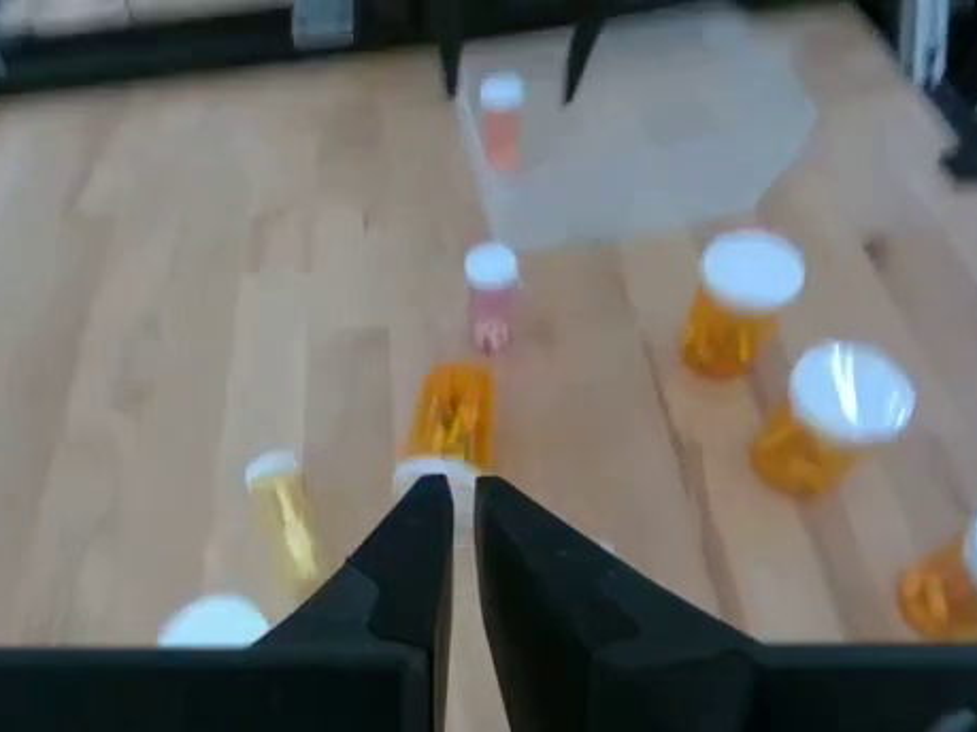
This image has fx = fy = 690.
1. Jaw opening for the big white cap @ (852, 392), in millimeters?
Approximately 47 mm
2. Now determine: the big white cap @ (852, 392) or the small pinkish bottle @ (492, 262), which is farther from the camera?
The small pinkish bottle
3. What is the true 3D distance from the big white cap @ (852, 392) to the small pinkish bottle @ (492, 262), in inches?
Approximately 6.5 in
